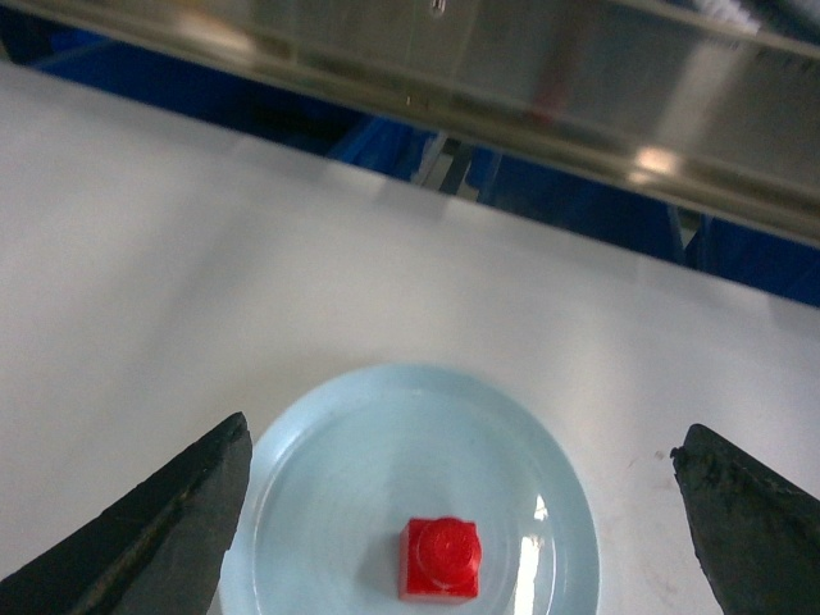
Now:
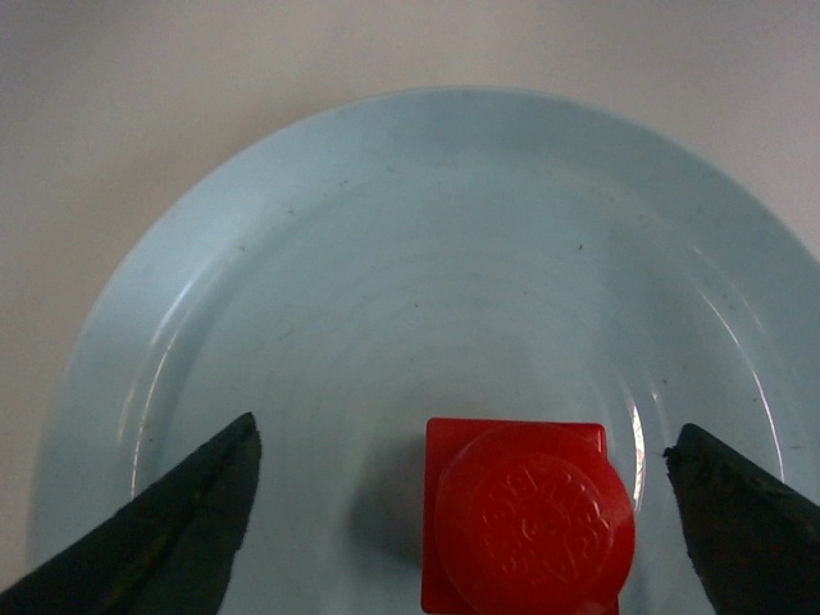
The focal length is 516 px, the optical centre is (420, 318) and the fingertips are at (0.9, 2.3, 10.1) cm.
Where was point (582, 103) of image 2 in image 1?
[475, 376]
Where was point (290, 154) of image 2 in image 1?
[335, 388]
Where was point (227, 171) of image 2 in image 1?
[307, 396]
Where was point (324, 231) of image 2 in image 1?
[349, 425]
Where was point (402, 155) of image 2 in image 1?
[389, 391]
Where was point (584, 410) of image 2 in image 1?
[471, 521]
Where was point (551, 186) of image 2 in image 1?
[460, 410]
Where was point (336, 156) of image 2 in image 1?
[357, 389]
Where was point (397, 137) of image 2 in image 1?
[388, 383]
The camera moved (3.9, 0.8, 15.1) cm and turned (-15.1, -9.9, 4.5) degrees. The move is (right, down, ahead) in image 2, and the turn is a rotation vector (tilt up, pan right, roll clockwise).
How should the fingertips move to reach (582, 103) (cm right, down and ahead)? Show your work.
Match in image 1: (475, 376)
Lens distortion: small
Corrected for the turn = (475, 376) rotated by (15.1, 9.9, -4.5) degrees = (568, 230)
Shift in y = 230 - 103 = 127 px
Pixels from centre = 230 - 318 = -88 px
Depth = (focal length · move down - pixels from centre · move ahead) / shift = (516 · 0.8 - (-88) · 15.1) / 127 = (412.8 - (-1328.8)) / 127 = 1741.6 / 127 = 13.7 cm
Right of the camera = (x - centre x) · depth / focal length = (582 - 420) · 13.7 / 516 = 4.3 cm
Down from the camera = (y - centre y) · depth / focal length = (103 - 318) · 13.7 / 516 = -5.7 cm
From the fingertips = (right, down, depth) - fingertips = (4.3, -5.7, 13.7) - (0.9, 2.3, 10.1) = (3.4, -8.0, 3.6) cm
Between the fingers? no
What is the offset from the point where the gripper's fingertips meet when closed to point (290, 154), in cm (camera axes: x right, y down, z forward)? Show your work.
Match in image 1: (335, 388)
Lens distortion: small
Corrected for the turn = (335, 388) rotated by (15.1, 9.9, -4.5) degrees = (426, 254)
Shift in x = 426 - 290 = 136 px
Pixels from centre = 426 - 420 = 6 px
Depth = (focal length · move right - pixels from centre · move ahead) / shift = (516 · 3.9 - 6 · 15.1) / 136 = (2012.4 - 90.6) / 136 = 1921.8 / 136 = 14.1 cm
Right of the camera = (x - centre x) · depth / focal length = (290 - 420) · 14.1 / 516 = -3.6 cm
Down from the camera = (y - centre y) · depth / focal length = (154 - 318) · 14.1 / 516 = -4.5 cm
From the fingertips = (right, down, depth) - fingertips = (-3.6, -4.5, 14.1) - (0.9, 2.3, 10.1) = (-4.5, -6.8, 4.0) cm
Between the fingers? no
